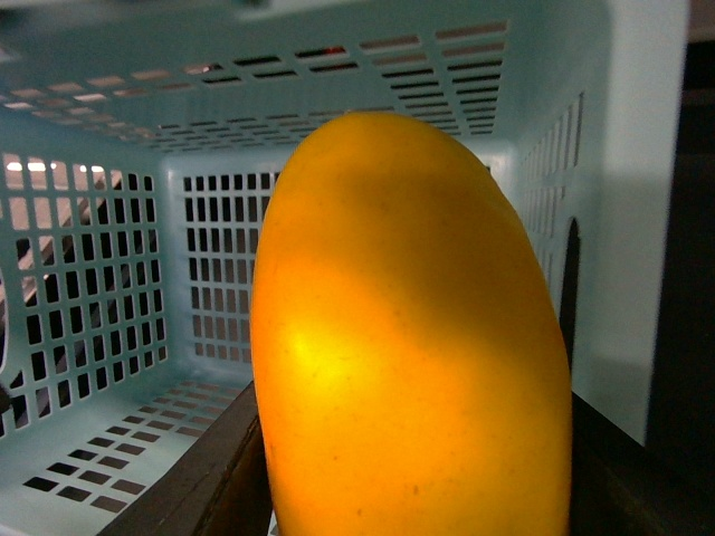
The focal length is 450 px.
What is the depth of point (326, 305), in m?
0.064
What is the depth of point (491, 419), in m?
0.061
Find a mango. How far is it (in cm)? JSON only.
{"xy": [413, 336], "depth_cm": 6.2}
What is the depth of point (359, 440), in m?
0.061
